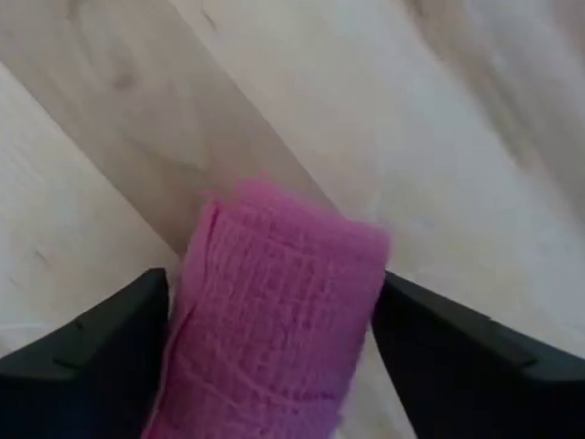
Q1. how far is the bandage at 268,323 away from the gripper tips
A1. The fingertips are 2.6 cm from the bandage at 268,323.

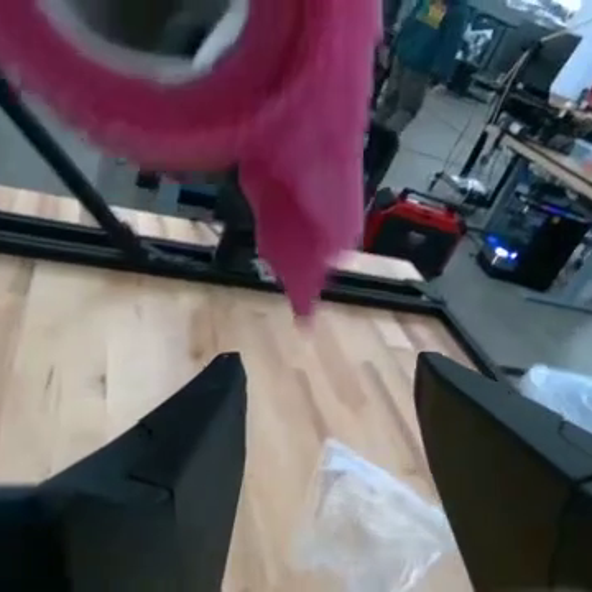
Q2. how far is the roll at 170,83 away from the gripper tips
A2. The fingertips are 6.8 cm from the roll at 170,83.

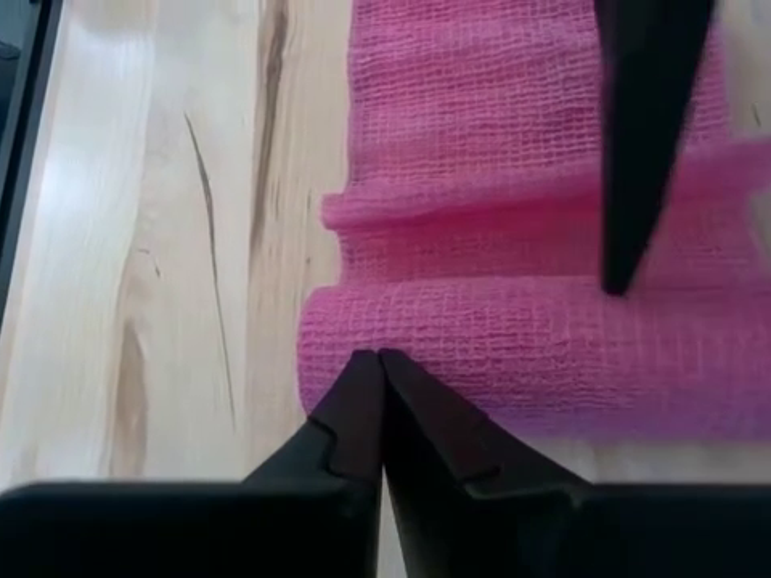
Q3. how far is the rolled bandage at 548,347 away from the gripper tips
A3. The fingertips are 3.3 cm from the rolled bandage at 548,347.

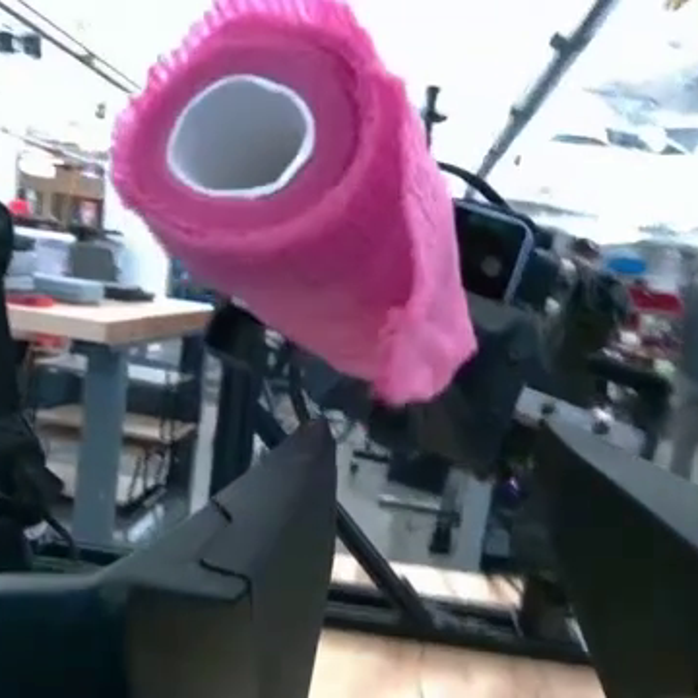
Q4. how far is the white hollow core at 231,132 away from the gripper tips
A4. The fingertips are 6.1 cm from the white hollow core at 231,132.

